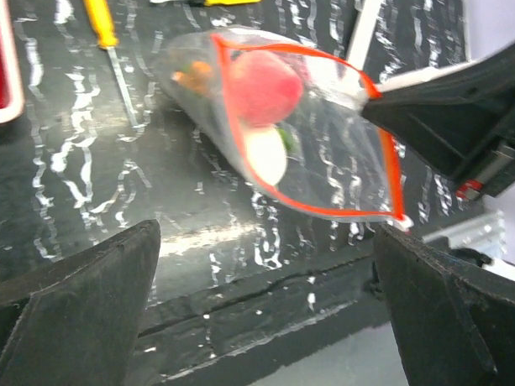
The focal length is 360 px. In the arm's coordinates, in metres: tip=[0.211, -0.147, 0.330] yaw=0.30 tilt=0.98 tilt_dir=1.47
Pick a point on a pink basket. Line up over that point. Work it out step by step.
Pink basket: at (1, 68)
Where the gripper would land: (132, 200)
Gap right in the picture ≈ -0.118 m
Gap up in the picture ≈ 0.121 m
Picture right, in the arm's axes = (cos(yaw), sin(yaw)) = (cos(0.30), sin(0.30)) = (0.955, 0.296)
Picture up, in the arm's axes = (-sin(yaw), cos(yaw)) = (-0.296, 0.955)
Move = gap right × picture right + gap up × picture up = -0.118 × (0.955, 0.296) + 0.121 × (-0.296, 0.955) = (-0.149, 0.081) m
Target = tip + move = (0.211, -0.147) + (-0.149, 0.081) = (0.062, -0.066) m
Length of the move = √((-0.149)² + 0.081²) = 0.170 m
Lined up already (within 0.02 m)? 0.170 ≥ 0.02, so no
